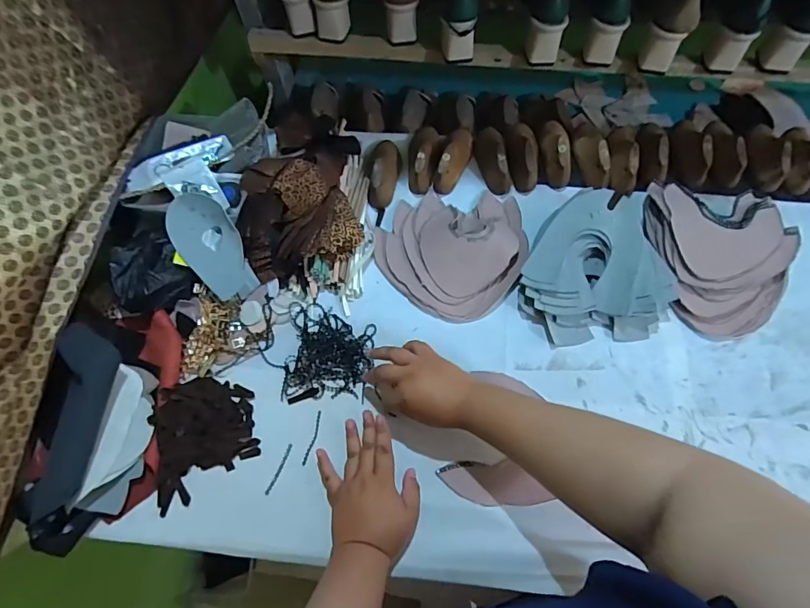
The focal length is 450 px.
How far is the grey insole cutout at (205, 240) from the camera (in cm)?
64.8
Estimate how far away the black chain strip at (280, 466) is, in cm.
57.5
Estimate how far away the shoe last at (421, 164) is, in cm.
76.1
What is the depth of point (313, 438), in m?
0.585
